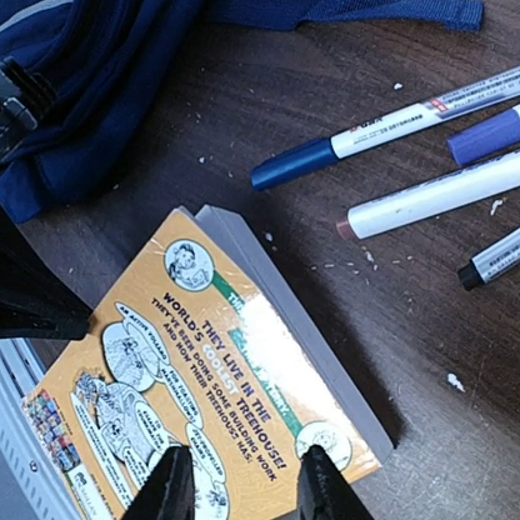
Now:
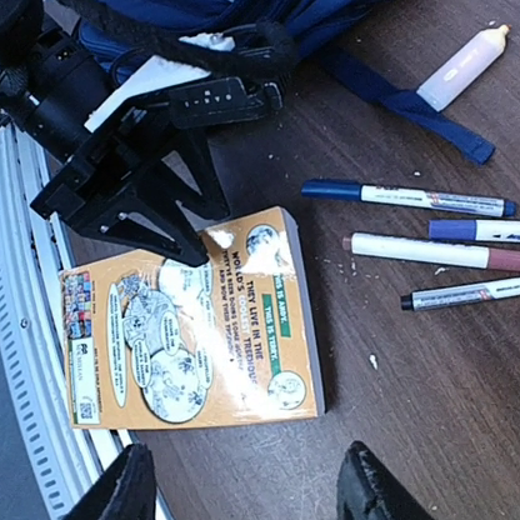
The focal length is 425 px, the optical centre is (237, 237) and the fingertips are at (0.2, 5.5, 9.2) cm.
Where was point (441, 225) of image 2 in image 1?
[467, 139]
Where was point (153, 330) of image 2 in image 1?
[134, 432]
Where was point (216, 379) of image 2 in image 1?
[228, 466]
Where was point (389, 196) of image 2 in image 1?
[374, 134]
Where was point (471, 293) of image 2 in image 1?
out of view
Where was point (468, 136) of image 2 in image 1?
[440, 3]
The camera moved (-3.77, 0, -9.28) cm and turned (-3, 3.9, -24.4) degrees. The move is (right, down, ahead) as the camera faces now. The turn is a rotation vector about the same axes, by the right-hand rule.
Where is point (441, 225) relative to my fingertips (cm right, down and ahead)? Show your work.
In image 1: (467, 139)
Lens distortion: too large to triangulate
Estimated depth ≈ 23.9 cm
Right of the camera ≈ 12.5 cm
Down from the camera ≈ -0.7 cm
From the fingertips = (right, down, depth) - fingertips = (12.5, -0.7, 23.9) - (0.2, 5.5, 9.2) = (12.3, -6.2, 14.7) cm
Between the fingers? no
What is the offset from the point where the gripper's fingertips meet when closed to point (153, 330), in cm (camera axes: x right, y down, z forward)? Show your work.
In image 1: (134, 432)
Lens distortion: too large to triangulate
Estimated depth ≈ 28.4 cm
Right of the camera ≈ -5.8 cm
Down from the camera ≈ 6.4 cm
From the fingertips = (right, down, depth) - fingertips = (-5.8, 6.4, 28.4) - (0.2, 5.5, 9.2) = (-6.0, 0.9, 19.2) cm
Between the fingers? no
